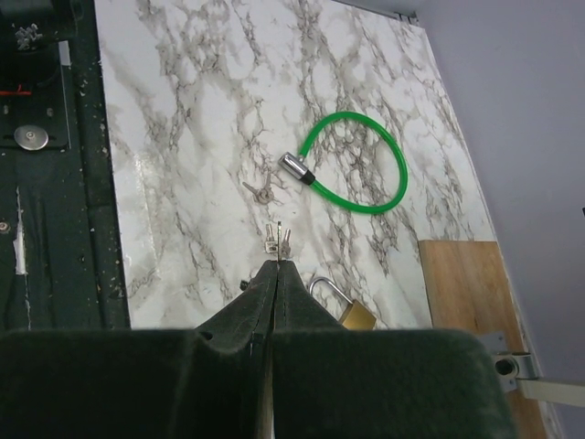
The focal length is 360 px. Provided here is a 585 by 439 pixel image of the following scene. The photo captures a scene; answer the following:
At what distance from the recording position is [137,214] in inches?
16.45

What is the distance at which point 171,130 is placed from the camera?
46.7 cm

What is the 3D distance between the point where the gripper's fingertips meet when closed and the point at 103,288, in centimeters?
31.5

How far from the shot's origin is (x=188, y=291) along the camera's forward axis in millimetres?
422

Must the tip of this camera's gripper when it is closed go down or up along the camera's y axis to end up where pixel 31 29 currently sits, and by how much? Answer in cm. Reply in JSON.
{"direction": "up", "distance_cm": 19.1}

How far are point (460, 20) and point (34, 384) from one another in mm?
968

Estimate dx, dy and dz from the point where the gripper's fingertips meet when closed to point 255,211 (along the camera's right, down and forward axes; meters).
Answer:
(-0.048, -0.033, 0.345)

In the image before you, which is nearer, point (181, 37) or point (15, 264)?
point (15, 264)

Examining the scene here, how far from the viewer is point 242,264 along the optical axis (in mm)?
463

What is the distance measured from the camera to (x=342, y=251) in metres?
0.546

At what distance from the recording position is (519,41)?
68.9 centimetres

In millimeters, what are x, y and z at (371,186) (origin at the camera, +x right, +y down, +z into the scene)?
(131, -60, 615)

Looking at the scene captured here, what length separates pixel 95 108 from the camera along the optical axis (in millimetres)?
440

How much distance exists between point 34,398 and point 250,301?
0.069 metres

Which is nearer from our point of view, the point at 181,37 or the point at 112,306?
the point at 112,306

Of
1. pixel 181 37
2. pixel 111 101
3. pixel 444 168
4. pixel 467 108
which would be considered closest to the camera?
pixel 111 101

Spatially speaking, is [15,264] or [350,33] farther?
[350,33]

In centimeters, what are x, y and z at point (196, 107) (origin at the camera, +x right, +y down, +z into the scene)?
(-13.6, -15.8, 49.5)

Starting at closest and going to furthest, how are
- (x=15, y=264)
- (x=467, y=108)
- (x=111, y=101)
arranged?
(x=15, y=264)
(x=111, y=101)
(x=467, y=108)

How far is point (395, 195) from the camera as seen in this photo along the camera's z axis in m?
0.637

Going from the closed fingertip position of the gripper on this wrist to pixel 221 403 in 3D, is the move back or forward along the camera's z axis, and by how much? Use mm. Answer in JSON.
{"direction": "back", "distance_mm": 99}

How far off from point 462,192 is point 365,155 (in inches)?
9.98

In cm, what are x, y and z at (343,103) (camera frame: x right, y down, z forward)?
(8.6, -21.0, 63.9)

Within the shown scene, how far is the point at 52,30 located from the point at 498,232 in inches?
31.99

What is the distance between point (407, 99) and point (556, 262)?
0.425m

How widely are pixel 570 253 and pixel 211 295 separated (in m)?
0.642

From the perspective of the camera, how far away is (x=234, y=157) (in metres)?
0.501
